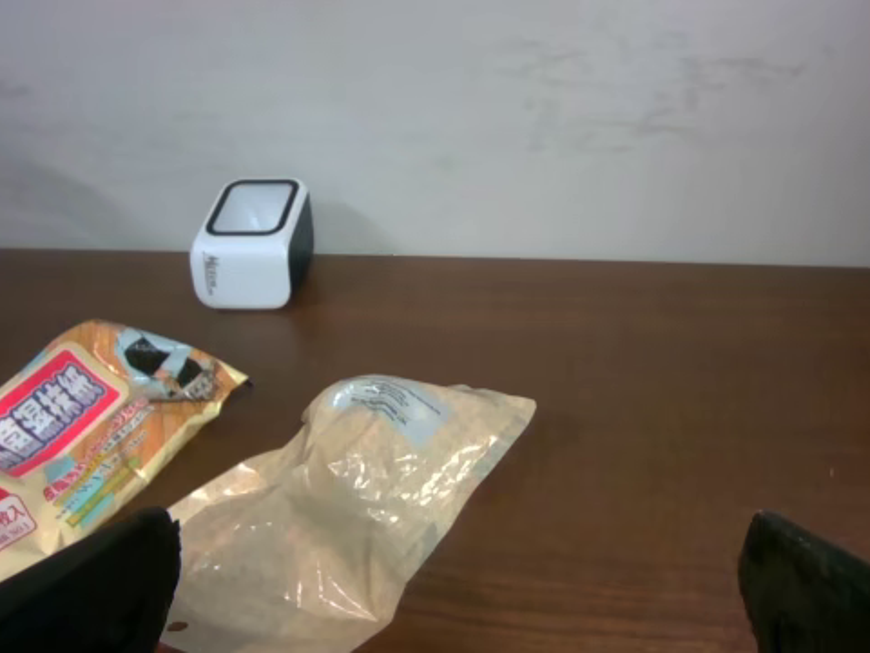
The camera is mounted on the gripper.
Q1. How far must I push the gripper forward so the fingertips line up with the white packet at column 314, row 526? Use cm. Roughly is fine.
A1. Roughly 15 cm.

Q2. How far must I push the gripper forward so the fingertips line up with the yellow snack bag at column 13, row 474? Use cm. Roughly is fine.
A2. Roughly 17 cm.

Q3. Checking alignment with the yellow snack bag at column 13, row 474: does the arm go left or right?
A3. left

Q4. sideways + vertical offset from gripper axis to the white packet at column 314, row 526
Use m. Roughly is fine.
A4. Move 0.07 m left and 0.14 m down.

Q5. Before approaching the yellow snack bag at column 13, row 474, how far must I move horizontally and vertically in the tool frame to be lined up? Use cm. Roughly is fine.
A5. Shift 23 cm left and 12 cm down.

